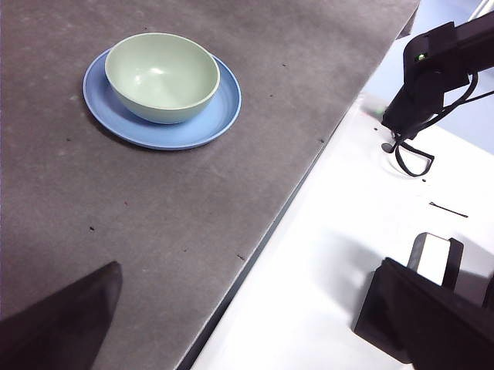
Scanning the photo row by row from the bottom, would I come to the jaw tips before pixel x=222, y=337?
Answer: no
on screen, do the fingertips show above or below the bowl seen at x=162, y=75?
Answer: below
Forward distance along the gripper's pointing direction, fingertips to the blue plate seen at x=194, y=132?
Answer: 34.8 centimeters
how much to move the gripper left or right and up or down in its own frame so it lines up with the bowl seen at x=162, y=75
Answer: 12.6 centimeters to the left and 4.4 centimeters up
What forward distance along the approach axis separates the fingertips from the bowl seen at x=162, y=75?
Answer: 40.5 centimeters
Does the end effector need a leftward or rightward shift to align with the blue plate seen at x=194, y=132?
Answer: left
